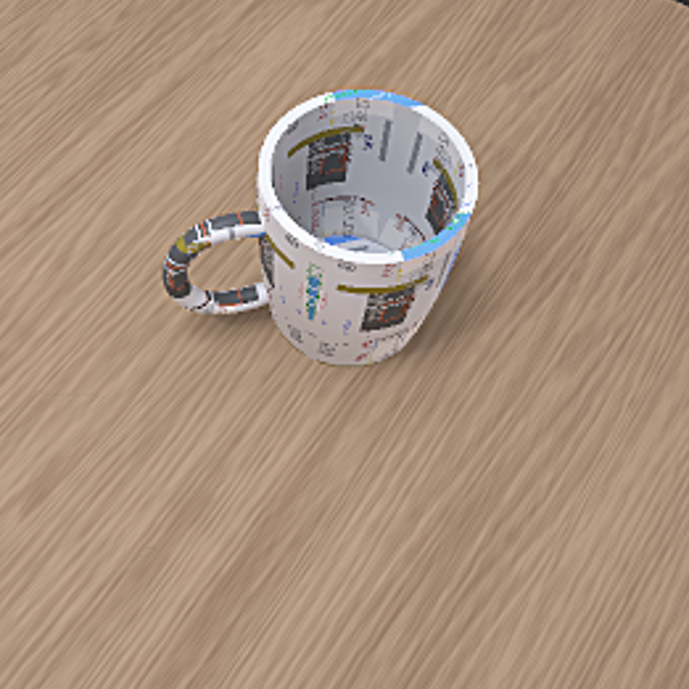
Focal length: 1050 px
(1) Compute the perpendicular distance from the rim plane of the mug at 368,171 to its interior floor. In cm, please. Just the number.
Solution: 8.7
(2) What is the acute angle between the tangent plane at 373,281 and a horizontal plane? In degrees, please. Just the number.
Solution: 89
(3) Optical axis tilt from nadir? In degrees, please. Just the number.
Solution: 29
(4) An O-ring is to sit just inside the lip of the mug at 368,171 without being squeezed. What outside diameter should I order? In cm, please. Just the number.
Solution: 7.4
